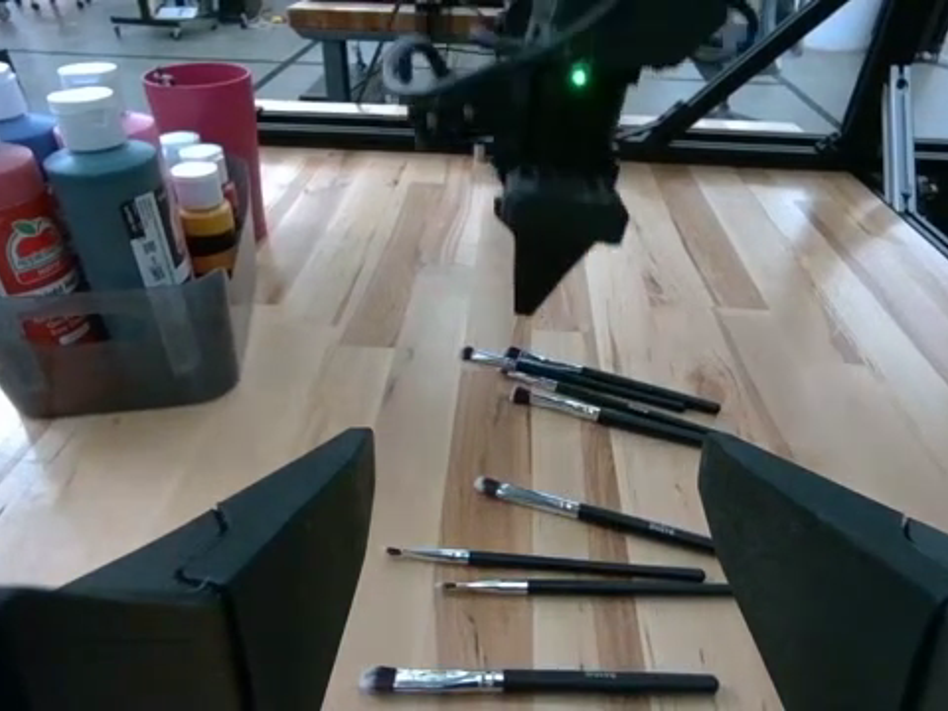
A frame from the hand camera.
Which object is more distant from the gripper's fingertips, the translucent grey rectangular plastic bin near 164,362 or the red cup near 198,91?
(A) the red cup (B) the translucent grey rectangular plastic bin
A

To get the red cup near 198,91 over to the dark handle near 524,680, would it have to move closer to the camera or farther from the camera?
(A) farther (B) closer
B

Relative to the dark handle near 524,680, which way is the translucent grey rectangular plastic bin near 164,362 in the photo: right or left?
(A) left (B) right
A

If the robot picked up the dark handle near 524,680 and carried it over to the red cup near 198,91, would it move up or down in the image?
(A) up (B) down
A

